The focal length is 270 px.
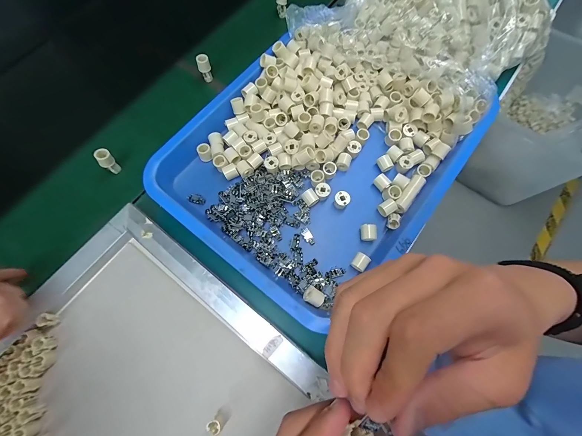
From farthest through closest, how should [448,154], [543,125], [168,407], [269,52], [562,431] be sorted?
[543,125] > [269,52] > [448,154] > [168,407] > [562,431]

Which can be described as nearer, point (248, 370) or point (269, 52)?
point (248, 370)

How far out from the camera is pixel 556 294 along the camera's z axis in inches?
8.01

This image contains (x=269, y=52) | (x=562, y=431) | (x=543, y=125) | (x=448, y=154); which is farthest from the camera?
(x=543, y=125)

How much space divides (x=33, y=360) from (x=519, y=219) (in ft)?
4.780

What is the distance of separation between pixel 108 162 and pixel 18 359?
0.258 meters

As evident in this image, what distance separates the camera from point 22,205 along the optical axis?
0.437m

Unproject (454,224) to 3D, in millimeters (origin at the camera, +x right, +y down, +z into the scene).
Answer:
(670, 25, 1120)

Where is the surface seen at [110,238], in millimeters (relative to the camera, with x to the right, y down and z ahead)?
(-239, 28, 362)

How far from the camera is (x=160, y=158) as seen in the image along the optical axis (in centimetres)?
37.8

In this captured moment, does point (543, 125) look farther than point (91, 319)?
Yes

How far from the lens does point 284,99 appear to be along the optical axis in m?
0.403

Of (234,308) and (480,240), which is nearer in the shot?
(234,308)

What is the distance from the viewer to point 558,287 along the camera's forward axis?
0.671ft

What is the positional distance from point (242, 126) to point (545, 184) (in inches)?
42.92

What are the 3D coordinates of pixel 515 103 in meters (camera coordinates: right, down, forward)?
(0.939, -0.480, 1.139)

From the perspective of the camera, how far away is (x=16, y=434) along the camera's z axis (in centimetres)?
28.5

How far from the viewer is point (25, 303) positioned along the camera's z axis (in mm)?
307

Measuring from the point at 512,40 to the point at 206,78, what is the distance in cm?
47.0

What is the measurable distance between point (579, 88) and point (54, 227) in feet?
5.572

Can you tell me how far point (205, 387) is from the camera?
335 millimetres

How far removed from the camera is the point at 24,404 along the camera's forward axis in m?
0.298

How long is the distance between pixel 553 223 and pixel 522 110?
1.604 feet
